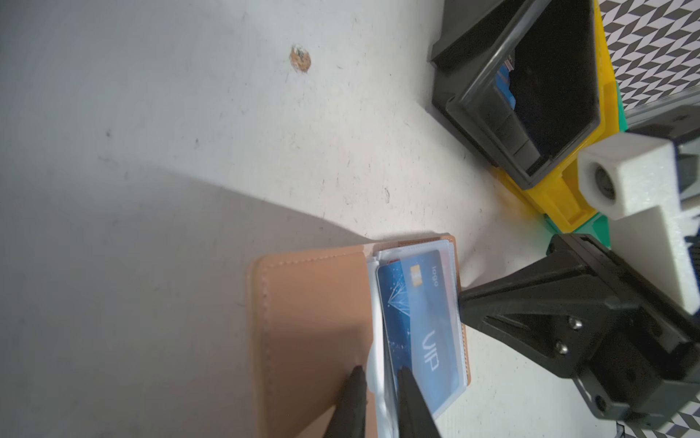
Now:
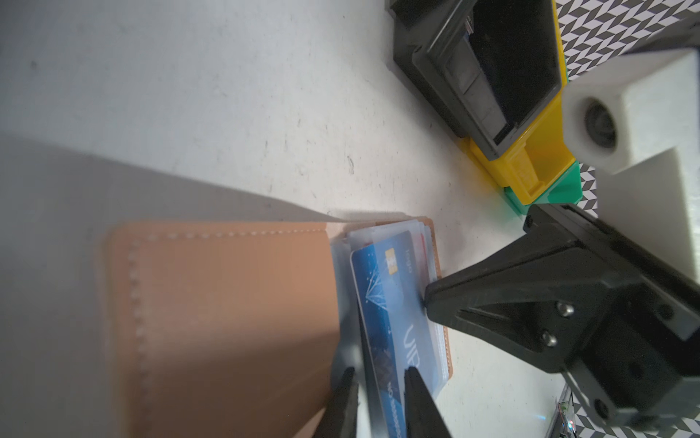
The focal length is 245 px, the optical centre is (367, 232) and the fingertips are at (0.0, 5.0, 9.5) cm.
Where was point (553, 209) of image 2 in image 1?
[572, 239]
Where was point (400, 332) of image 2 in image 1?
[420, 335]
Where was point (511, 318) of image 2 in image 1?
[530, 327]
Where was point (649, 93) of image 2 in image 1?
[638, 167]
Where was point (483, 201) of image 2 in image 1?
[519, 226]
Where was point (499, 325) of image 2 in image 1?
[519, 332]
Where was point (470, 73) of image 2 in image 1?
[501, 115]
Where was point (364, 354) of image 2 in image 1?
[385, 351]
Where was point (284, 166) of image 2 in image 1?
[335, 198]
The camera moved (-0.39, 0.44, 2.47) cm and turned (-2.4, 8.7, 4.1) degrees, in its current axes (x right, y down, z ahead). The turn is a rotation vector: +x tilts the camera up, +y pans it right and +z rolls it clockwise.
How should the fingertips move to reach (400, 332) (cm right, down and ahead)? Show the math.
Match in image 1: (420, 335)
Lens distortion: small, but non-square pixels can throw off triangulation
Depth ≈ 12.5 cm
Right of the camera ≈ 1.6 cm
Down from the camera ≈ 4.7 cm
Offset = (right, down, depth) - fingertips = (1.6, 4.7, 12.5) - (0.0, 5.0, 9.5) = (1.6, -0.3, 3.0) cm
Is that point where the fingertips would close? no
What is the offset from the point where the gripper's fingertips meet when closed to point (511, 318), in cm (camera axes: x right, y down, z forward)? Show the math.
Match in image 1: (530, 327)
Lens distortion: small
Corrected for the turn = (530, 327) rotated by (2.4, -8.7, -4.1) degrees = (484, 299)
Shift in x = 484 - 511 = -27 px
Pixels from centre = 484 - 367 = 117 px
Depth = (focal length × move right - pixels from centre × move ahead) / shift = (245 × (-0.39) - 117 × 2.47) / (-27) = (-95.55 - 288.99) / (-27) = -384.54 / (-27) = 14.2 cm
Right of the camera ≈ 8.2 cm
Down from the camera ≈ 4.6 cm
Offset = (right, down, depth) - fingertips = (8.2, 4.6, 14.2) - (0.0, 5.0, 9.5) = (8.2, -0.4, 4.7) cm
Is that point where the fingertips would close? no
